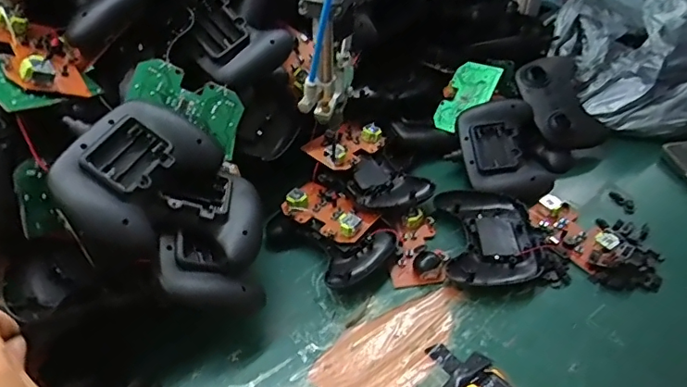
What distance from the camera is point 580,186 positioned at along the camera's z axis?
1.879 feet

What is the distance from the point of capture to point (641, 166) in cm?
59.0

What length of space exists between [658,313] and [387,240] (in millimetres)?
244

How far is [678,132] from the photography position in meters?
0.62

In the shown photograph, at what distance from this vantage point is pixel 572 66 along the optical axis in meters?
0.61

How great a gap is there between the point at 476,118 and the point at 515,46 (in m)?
0.13

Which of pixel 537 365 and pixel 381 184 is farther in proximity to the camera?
pixel 381 184

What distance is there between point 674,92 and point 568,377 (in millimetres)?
398

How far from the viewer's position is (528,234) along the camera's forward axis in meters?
0.50

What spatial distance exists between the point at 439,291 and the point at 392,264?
5.0 centimetres

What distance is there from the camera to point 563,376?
0.41 m

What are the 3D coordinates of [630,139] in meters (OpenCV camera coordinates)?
(0.346, -0.065, 0.625)

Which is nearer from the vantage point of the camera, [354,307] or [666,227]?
[354,307]

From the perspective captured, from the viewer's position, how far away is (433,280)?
483 mm

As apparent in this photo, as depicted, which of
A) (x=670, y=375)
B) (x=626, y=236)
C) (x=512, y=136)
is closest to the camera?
(x=670, y=375)

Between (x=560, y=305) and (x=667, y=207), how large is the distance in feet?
0.62

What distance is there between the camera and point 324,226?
0.51 metres

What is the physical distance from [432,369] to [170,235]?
233 millimetres

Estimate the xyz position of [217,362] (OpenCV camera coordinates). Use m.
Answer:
(-0.103, 0.138, 0.422)

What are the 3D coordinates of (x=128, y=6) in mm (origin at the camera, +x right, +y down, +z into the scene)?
(-182, -158, 437)

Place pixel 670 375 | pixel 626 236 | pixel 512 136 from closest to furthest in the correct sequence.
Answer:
pixel 670 375, pixel 626 236, pixel 512 136

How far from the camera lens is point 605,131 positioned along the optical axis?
0.61m

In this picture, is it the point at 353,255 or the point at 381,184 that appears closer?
the point at 353,255
